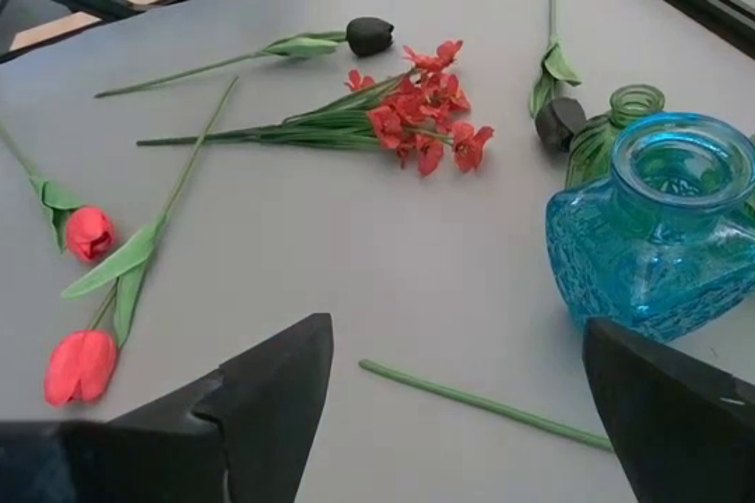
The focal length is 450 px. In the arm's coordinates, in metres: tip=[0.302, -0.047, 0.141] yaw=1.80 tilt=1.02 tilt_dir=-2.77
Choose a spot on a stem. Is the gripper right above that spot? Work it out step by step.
Stem: at (531, 419)
Going straight down, the gripper lands at: (509, 466)
Offset right in the picture ≈ 0.014 m
Offset up in the picture ≈ 0.021 m
Picture right, in the arm's axes = (cos(yaw), sin(yaw)) = (cos(1.80), sin(1.80)) = (-0.227, 0.974)
Picture up, in the arm's axes = (-sin(yaw), cos(yaw)) = (-0.974, -0.227)
Move = offset right * picture right + offset up * picture up = 0.014 * (-0.227, 0.974) + 0.021 * (-0.974, -0.227) = (-0.024, 0.009) m
Target = tip + move = (0.302, -0.047) + (-0.024, 0.009) = (0.278, -0.038) m
Distance to move = sqrt((-0.024)^2 + 0.009^2) = 0.026 m
Lined up (within 0.02 m)? 0.026 >= 0.02, so no
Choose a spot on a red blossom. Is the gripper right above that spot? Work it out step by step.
Red blossom: at (469, 141)
Going straight down, the gripper lands at: (509, 466)
Offset right in the picture ≈ -0.002 m
Offset up in the picture ≈ 0.210 m
Picture right, in the arm's axes = (cos(yaw), sin(yaw)) = (cos(1.80), sin(1.80)) = (-0.227, 0.974)
Picture up, in the arm's axes = (-sin(yaw), cos(yaw)) = (-0.974, -0.227)
Move = offset right * picture right + offset up * picture up = -0.002 * (-0.227, 0.974) + 0.210 * (-0.974, -0.227) = (-0.204, -0.050) m
Target = tip + move = (0.302, -0.047) + (-0.204, -0.050) = (0.098, -0.097) m
Distance to move = sqrt((-0.204)^2 + (-0.050)^2) = 0.210 m
Lined up (within 0.02 m)? 0.210 >= 0.02, so no
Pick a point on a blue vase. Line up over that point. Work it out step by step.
Blue vase: at (662, 253)
Going straight down, the gripper lands at: (509, 466)
Offset right in the picture ≈ 0.068 m
Offset up in the picture ≈ 0.048 m
Picture right, in the arm's axes = (cos(yaw), sin(yaw)) = (cos(1.80), sin(1.80)) = (-0.227, 0.974)
Picture up, in the arm's axes = (-sin(yaw), cos(yaw)) = (-0.974, -0.227)
Move = offset right * picture right + offset up * picture up = 0.068 * (-0.227, 0.974) + 0.048 * (-0.974, -0.227) = (-0.062, 0.055) m
Target = tip + move = (0.302, -0.047) + (-0.062, 0.055) = (0.240, 0.008) m
Distance to move = sqrt((-0.062)^2 + 0.055^2) = 0.083 m
Lined up already (within 0.02 m)? 0.083 >= 0.02, so no
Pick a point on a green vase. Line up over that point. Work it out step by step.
Green vase: at (636, 99)
Going straight down, the gripper lands at: (509, 466)
Offset right in the picture ≈ 0.092 m
Offset up in the picture ≈ 0.158 m
Picture right, in the arm's axes = (cos(yaw), sin(yaw)) = (cos(1.80), sin(1.80)) = (-0.227, 0.974)
Picture up, in the arm's axes = (-sin(yaw), cos(yaw)) = (-0.974, -0.227)
Move = offset right * picture right + offset up * picture up = 0.092 * (-0.227, 0.974) + 0.158 * (-0.974, -0.227) = (-0.175, 0.054) m
Target = tip + move = (0.302, -0.047) + (-0.175, 0.054) = (0.127, 0.007) m
Distance to move = sqrt((-0.175)^2 + 0.054^2) = 0.183 m
Lined up already (within 0.02 m)? 0.183 >= 0.02, so no
